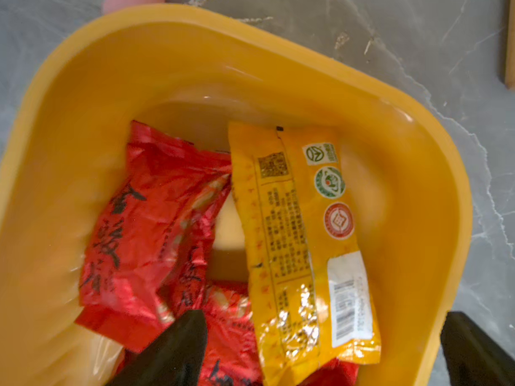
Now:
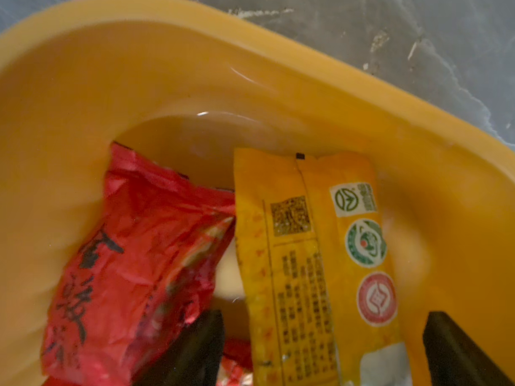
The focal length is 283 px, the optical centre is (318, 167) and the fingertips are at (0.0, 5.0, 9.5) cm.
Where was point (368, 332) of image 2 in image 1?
[333, 243]
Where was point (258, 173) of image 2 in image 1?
[248, 137]
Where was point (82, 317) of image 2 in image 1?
[115, 250]
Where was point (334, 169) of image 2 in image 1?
[305, 135]
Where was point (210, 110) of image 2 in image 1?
[209, 95]
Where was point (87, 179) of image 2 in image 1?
[113, 150]
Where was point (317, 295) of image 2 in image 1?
[294, 217]
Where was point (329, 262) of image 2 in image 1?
[302, 195]
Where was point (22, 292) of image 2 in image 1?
[66, 236]
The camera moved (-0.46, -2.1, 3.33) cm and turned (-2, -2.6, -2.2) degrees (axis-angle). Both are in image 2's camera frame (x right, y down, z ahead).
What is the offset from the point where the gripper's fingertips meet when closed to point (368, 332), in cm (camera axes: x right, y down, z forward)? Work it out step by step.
Same point in image 1: (333, 243)
Lens distortion: small
Without the rotation = (333, 243) rotated by (2, 2.6, 2.2) degrees = (343, 233)
Parallax in y = 233 - 332 = -99 px
Pixels from centre = 233 - 167 = 66 px
Depth = (focal length · move down - pixels from centre · move ahead) / parallax = (283 · (-2.1) - 66 · 3.33) / (-99) = (-594.3 - 219.78) / (-99) = -814.08 / (-99) = 8.2 cm
Right of the camera ≈ 1.5 cm
Down from the camera ≈ 4.5 cm
Offset = (right, down, depth) - fingertips = (1.5, 4.5, 8.2) - (0.0, 5.0, 9.5) = (1.5, -0.5, -1.3) cm
If I closed now, would that point be between the fingertips? maybe
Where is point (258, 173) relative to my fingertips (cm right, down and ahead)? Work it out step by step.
Same point in image 1: (248, 137)
Lens distortion: small
Without the rotation = (248, 137) rotated by (2, 2.6, 2.2) degrees = (263, 125)
Parallax in y = 125 - 173 = -48 px
Pixels from centre = 125 - 167 = -42 px
Depth = (focal length · move down - pixels from centre · move ahead) / parallax = (283 · (-2.1) - (-42) · 3.33) / (-48) = (-594.3 - (-139.86)) / (-48) = -454.44 / (-48) = 9.5 cm
Right of the camera = (x - centre x) · depth / focal length = (258 - 318) · 9.5 / 283 = -2.0 cm
Down from the camera = (y - centre y) · depth / focal length = (173 - 167) · 9.5 / 283 = 0.2 cm
Offset = (right, down, depth) - fingertips = (-2.0, 0.2, 9.5) - (0.0, 5.0, 9.5) = (-2.0, -4.8, 0.0) cm
If I closed now, would that point be between the fingertips? no
